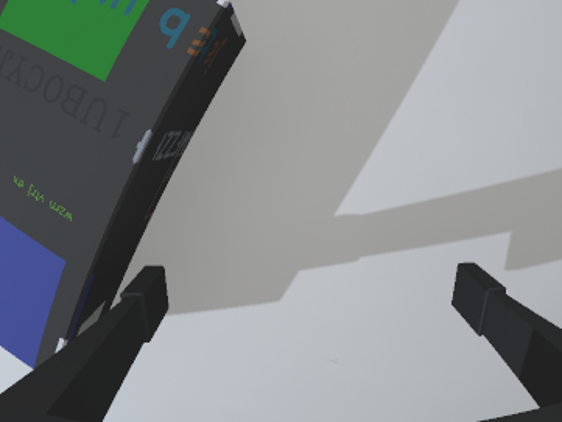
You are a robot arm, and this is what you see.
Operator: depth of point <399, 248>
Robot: About 12.9 centimetres
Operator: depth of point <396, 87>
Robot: About 11.8 centimetres
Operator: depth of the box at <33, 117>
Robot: About 7.8 centimetres
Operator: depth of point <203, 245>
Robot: About 12.8 centimetres
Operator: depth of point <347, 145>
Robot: About 12.2 centimetres
